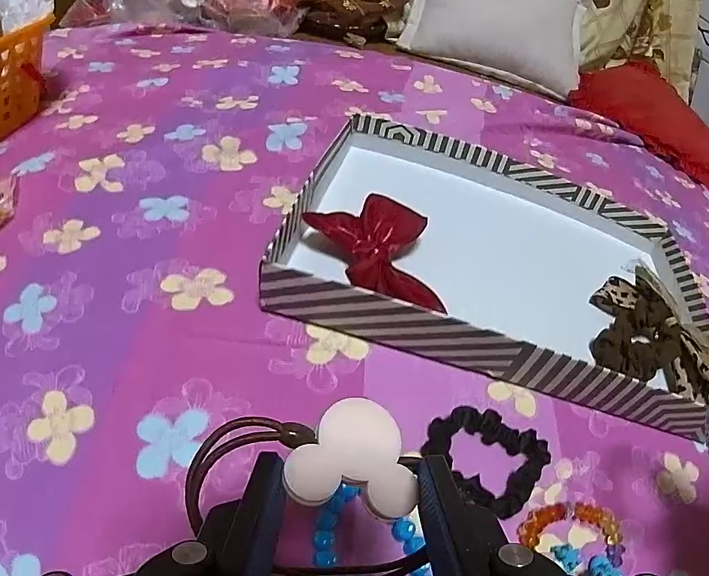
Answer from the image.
The camera is separated from point <8, 166> by 34.1 centimeters.
Between point <160, 411> and point <680, 36>, the one that comes first in depth is point <160, 411>.
Looking at point <160, 227> and point <619, 73>, what sits nearer the lens is point <160, 227>.
